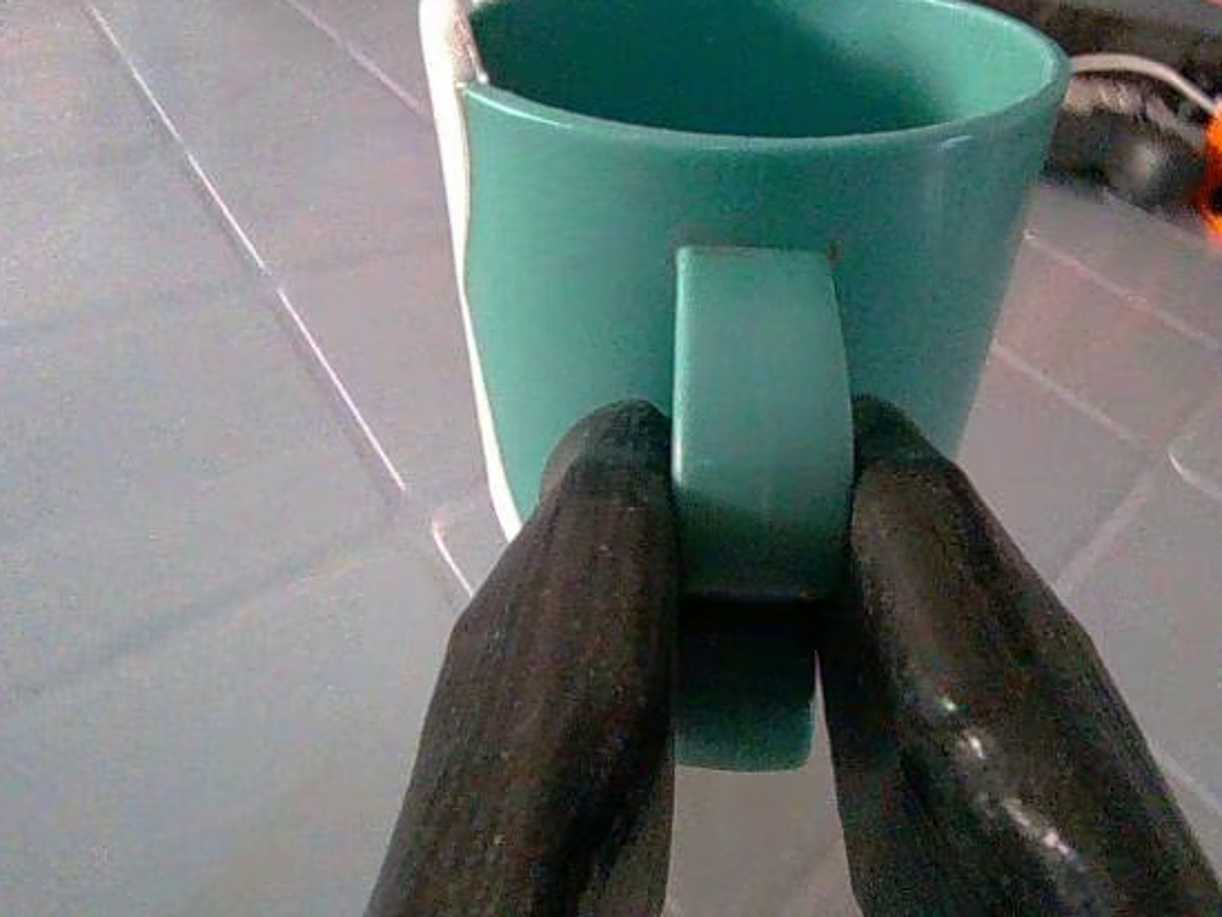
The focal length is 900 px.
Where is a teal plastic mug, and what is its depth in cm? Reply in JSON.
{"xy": [744, 188], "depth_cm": 8.9}
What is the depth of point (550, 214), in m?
0.100
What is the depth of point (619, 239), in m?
0.096
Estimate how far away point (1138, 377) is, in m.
0.332
